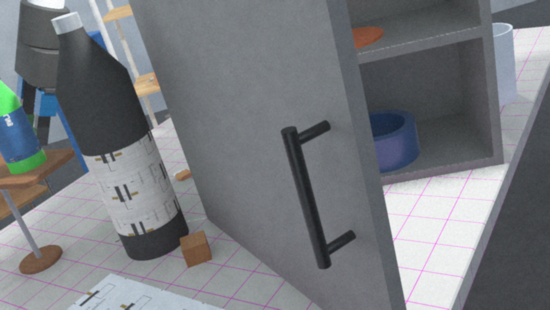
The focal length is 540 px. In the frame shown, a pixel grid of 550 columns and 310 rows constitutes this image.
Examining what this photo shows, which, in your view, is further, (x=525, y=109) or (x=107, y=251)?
(x=525, y=109)

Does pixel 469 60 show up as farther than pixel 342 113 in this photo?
Yes

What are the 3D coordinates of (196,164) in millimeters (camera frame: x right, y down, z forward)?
(-99, 12, 678)

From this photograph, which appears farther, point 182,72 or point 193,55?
point 182,72

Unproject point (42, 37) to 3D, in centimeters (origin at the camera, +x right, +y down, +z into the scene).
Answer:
(-34.4, -17.3, 79.6)

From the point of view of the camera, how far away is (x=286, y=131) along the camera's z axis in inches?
13.87

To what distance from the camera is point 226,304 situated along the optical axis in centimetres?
57.7

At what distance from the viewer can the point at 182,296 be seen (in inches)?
23.39

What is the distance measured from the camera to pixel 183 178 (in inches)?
34.72

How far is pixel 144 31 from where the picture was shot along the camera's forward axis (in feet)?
2.03

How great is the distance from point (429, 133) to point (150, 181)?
1.327ft

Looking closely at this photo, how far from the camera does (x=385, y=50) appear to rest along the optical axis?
0.63 meters

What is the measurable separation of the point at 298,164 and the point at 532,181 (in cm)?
188.7

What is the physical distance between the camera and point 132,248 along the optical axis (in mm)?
693

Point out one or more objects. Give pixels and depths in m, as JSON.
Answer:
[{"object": "block", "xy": [195, 248], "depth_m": 0.649}, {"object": "plug", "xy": [182, 174], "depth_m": 0.885}, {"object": "bottle", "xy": [116, 143], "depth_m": 0.629}]

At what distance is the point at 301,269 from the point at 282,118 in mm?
178

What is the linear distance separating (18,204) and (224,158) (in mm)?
1773

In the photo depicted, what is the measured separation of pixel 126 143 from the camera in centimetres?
63.4
